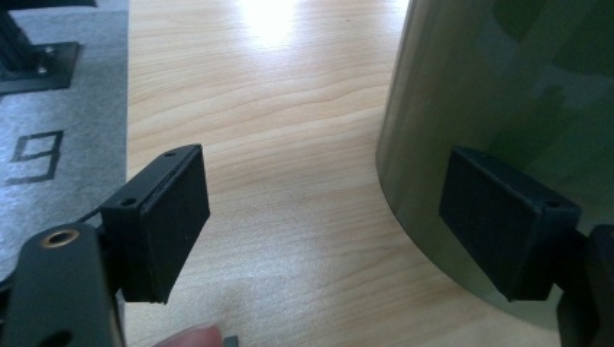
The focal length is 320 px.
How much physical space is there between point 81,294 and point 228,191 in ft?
0.357

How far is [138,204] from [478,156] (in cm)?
9.1

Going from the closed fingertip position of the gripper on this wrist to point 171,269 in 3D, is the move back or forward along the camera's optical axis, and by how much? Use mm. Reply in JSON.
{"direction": "back", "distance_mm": 27}

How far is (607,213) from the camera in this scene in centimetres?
8.1

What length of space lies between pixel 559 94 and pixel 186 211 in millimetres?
107

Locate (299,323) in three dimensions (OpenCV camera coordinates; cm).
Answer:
(-0.3, 6.0, 12.6)

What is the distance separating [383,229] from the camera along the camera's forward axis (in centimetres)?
15.4

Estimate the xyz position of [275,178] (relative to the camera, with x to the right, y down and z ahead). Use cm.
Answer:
(-1.7, 0.3, 16.8)

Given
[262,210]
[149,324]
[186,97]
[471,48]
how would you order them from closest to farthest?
[471,48]
[149,324]
[262,210]
[186,97]

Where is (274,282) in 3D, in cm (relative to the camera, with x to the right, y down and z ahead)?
(-1.4, 4.7, 13.5)

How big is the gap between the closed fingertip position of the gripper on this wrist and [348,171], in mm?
69

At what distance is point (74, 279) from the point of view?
5.5cm

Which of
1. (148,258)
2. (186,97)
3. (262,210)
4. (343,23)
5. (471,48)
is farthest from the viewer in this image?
(343,23)

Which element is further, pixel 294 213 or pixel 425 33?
pixel 294 213

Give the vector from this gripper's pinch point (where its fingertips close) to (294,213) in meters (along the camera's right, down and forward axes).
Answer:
(-0.011, 0.024, 0.048)

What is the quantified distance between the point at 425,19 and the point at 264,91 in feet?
0.404

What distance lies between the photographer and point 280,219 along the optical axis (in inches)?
6.03

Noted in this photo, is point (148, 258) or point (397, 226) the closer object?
point (148, 258)

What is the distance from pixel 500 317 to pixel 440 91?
0.327ft

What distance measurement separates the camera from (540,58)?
0.082 metres

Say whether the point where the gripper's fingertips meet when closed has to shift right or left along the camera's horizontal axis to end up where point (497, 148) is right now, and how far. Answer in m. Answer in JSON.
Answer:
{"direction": "right", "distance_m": 0.050}

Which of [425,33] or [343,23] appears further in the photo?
[343,23]

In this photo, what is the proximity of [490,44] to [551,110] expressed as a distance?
25mm

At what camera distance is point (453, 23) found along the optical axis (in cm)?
9.7

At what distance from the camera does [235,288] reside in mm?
132

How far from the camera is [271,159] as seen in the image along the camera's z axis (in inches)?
6.90

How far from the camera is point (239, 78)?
0.217 metres
